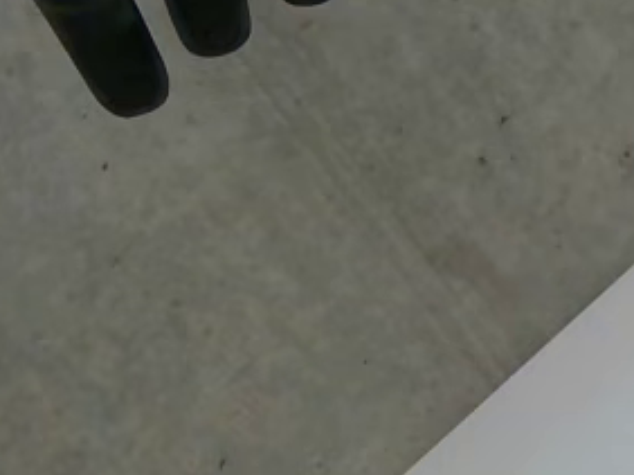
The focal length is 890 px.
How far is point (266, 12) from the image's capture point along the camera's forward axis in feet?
2.281

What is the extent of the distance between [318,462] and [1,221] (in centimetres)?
28.0

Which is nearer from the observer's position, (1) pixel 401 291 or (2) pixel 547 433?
(2) pixel 547 433

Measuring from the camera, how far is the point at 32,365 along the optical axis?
646 mm

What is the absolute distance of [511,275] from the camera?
0.717m

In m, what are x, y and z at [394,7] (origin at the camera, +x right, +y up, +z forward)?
(0.063, 0.181, 0.716)

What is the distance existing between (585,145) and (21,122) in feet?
1.427

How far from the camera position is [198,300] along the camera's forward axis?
67.0cm

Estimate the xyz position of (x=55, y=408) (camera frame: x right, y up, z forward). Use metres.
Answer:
(-0.179, -0.120, 0.645)

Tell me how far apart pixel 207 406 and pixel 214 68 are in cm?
24.9

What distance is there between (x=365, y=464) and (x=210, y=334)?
15.5 centimetres

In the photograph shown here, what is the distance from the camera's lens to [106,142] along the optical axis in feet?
2.192

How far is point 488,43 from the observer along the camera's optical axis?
2.390 ft

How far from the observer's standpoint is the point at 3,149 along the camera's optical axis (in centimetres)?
65.5

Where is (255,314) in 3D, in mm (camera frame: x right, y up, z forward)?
(-44, -58, 676)

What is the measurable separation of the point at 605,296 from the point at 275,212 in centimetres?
27.9

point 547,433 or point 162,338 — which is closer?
point 547,433

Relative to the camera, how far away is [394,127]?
2.324ft

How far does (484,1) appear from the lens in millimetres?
732

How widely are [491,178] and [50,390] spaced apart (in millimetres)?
368

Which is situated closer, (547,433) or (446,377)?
(547,433)
